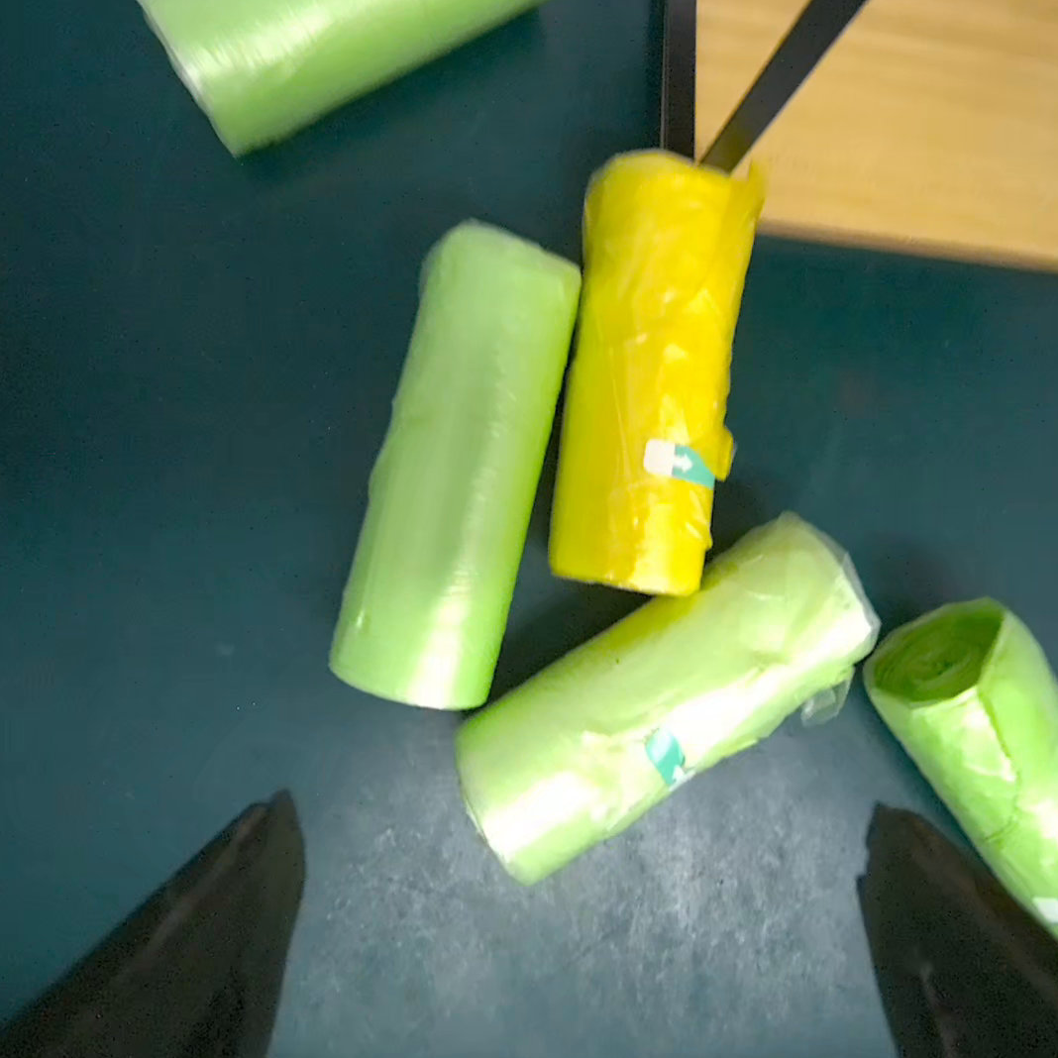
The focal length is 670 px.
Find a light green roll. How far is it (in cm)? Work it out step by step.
Position in the image: (696, 674)
Edges: (480, 828), (856, 579)
Span in the image = √((856 − 480)² + (828 − 579)²) = 451 px
Actual span ≈ 13.7 cm
Distance = focal length × actual span / span in the image = 670 × 13.7 / 451 = 20.4 cm
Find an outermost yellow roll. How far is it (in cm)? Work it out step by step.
Position in the image: (670, 215)
Edges: (628, 589), (680, 158)
Span in the image = √((680 − 628)² + (589 − 158)²) = 434 px
Actual span ≈ 13.0 cm
Distance = focal length × actual span / span in the image = 670 × 13.0 / 434 = 20.1 cm
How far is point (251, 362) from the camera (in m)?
0.23
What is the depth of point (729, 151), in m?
0.21
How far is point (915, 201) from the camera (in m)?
0.28
